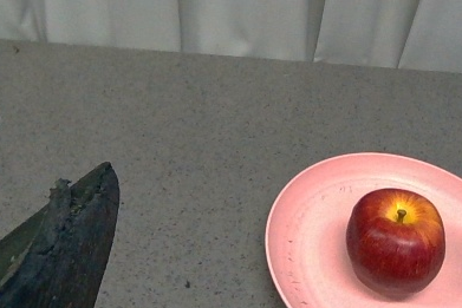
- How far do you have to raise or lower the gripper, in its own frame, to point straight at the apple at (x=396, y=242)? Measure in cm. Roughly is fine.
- 20 cm down
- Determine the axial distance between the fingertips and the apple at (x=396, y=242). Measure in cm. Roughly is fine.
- 17 cm
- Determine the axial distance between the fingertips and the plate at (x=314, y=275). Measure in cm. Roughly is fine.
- 19 cm
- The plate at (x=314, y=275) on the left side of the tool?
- no
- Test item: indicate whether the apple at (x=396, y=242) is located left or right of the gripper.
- right
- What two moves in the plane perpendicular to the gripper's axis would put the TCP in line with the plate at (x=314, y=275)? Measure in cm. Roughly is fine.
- 3 cm right and 27 cm down
